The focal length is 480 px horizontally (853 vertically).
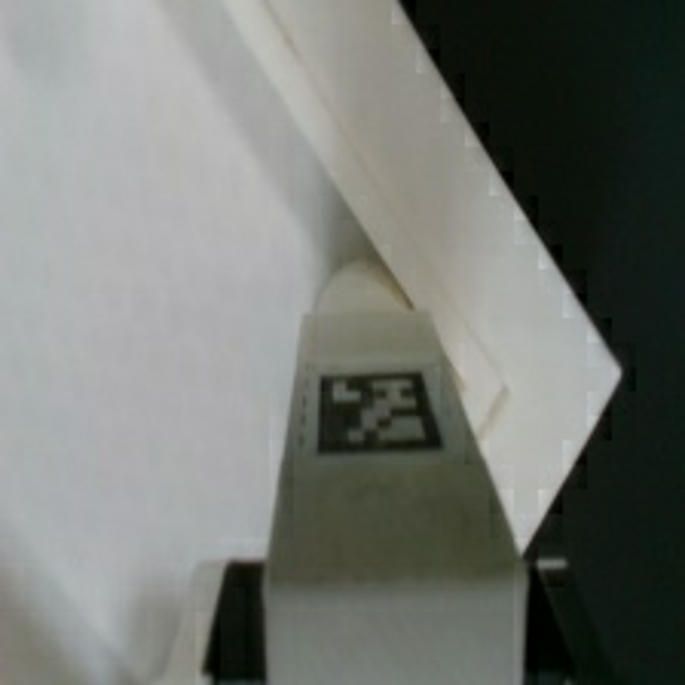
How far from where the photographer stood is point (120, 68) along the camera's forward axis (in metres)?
0.140

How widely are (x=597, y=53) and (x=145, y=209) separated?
134mm

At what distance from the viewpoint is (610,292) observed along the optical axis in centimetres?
14.6

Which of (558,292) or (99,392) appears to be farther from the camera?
(99,392)

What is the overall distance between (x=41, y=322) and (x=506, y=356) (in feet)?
0.458

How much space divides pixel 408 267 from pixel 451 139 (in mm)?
20

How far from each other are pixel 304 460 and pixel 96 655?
0.134m

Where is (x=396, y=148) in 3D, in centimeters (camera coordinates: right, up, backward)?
(1.2, 2.6, -11.7)

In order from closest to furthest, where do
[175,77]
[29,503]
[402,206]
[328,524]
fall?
[328,524], [402,206], [175,77], [29,503]

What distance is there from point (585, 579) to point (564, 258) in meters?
0.062

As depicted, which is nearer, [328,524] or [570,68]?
[328,524]

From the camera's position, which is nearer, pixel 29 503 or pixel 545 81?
pixel 545 81

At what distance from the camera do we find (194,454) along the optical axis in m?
0.157

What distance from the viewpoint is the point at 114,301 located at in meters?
0.150

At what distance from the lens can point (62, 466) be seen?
0.522 ft

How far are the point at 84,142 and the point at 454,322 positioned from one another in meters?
0.111

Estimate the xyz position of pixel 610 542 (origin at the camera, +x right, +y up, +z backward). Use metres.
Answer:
(0.085, -0.038, -0.158)

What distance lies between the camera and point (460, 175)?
11.7 cm

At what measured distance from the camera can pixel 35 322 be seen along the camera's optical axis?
0.152m

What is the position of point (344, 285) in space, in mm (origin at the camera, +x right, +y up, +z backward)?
(-1, 8, -136)

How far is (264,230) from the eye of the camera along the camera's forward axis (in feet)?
0.477

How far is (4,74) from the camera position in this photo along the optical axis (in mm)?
142

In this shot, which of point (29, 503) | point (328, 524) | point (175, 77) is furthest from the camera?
point (29, 503)
